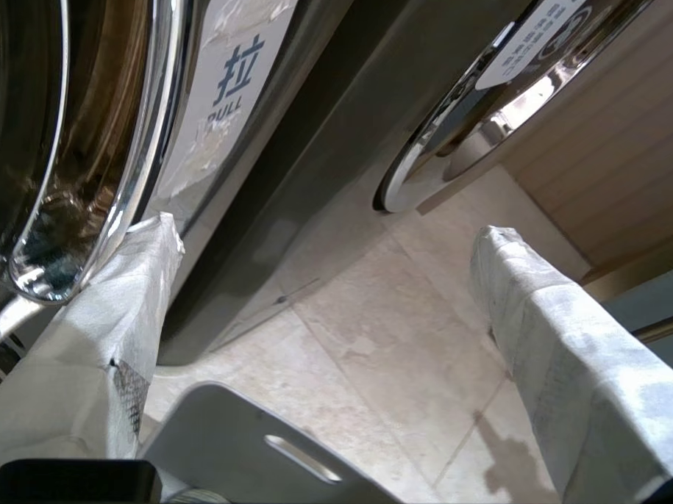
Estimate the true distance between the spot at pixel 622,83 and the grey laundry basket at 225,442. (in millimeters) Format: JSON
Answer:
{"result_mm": 1246}
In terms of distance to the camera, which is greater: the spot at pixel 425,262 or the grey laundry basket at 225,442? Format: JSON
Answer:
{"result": "spot at pixel 425,262"}
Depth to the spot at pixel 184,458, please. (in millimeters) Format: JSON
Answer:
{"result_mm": 518}
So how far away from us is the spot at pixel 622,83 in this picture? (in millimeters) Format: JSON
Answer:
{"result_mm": 1221}
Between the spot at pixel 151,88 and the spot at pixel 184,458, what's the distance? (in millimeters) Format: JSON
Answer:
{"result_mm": 502}
